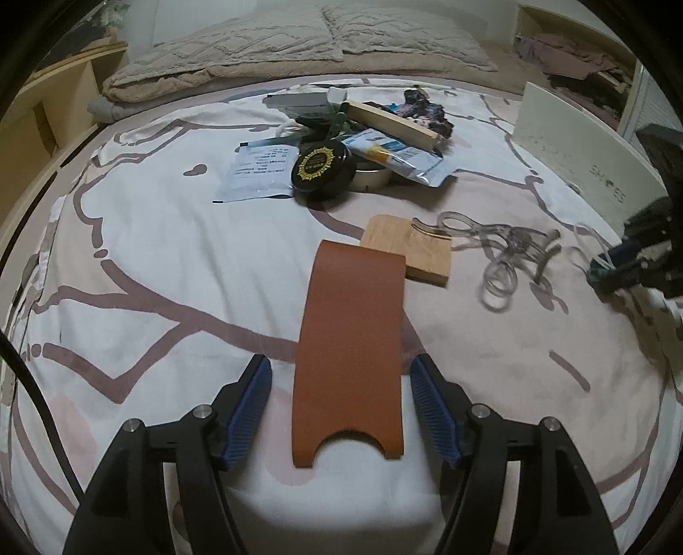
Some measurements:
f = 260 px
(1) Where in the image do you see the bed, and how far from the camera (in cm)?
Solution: x=171, y=265, 14.5 centimetres
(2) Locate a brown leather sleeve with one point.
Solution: x=350, y=350
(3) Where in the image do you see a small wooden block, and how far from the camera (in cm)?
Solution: x=421, y=248, 14.8 centimetres
